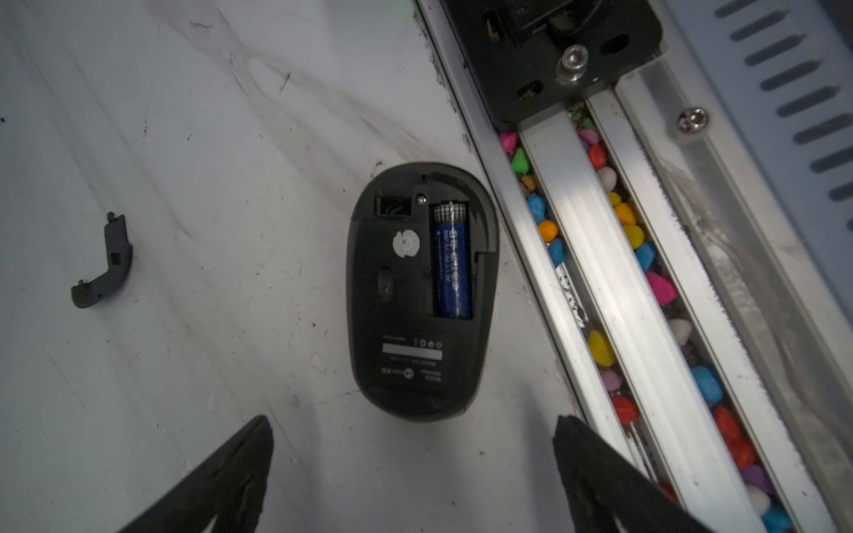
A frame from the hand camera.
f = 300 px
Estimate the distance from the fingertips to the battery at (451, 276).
2.0 inches

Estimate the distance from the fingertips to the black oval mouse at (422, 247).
2.3 inches

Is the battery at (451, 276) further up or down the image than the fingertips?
up

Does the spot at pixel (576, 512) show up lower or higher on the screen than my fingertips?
lower

